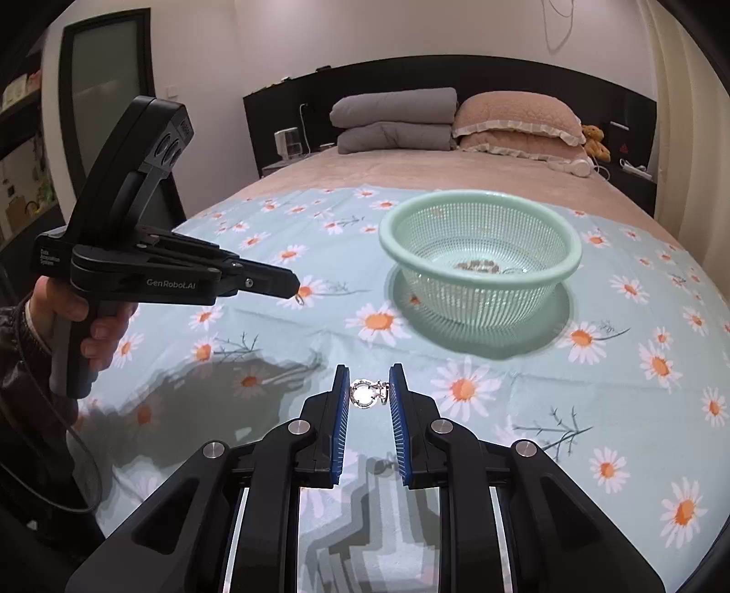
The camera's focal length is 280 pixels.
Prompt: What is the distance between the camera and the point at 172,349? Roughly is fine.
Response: 27 cm

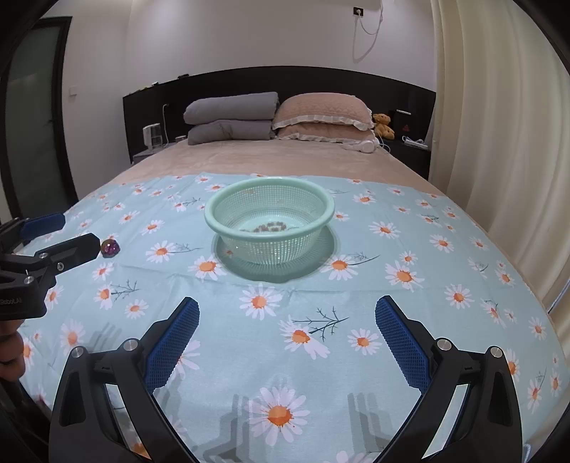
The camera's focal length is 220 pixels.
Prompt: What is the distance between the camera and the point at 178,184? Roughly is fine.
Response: 63 cm

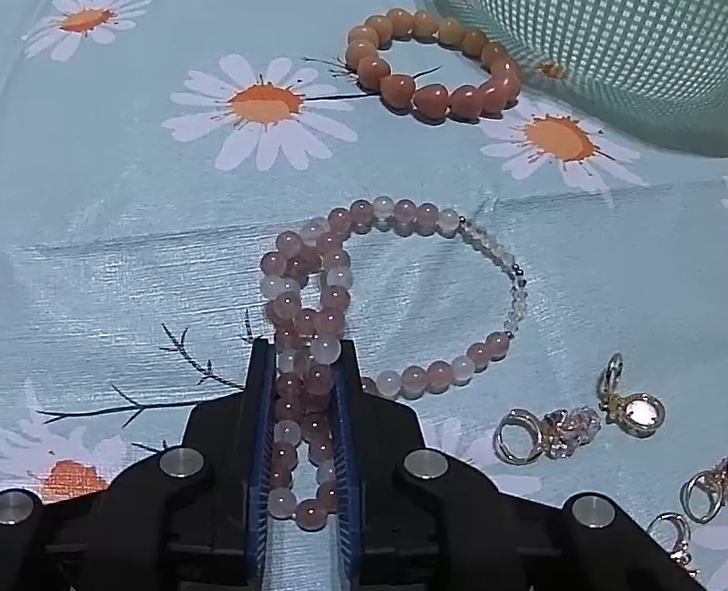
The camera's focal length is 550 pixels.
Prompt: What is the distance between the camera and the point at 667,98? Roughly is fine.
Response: 20 cm

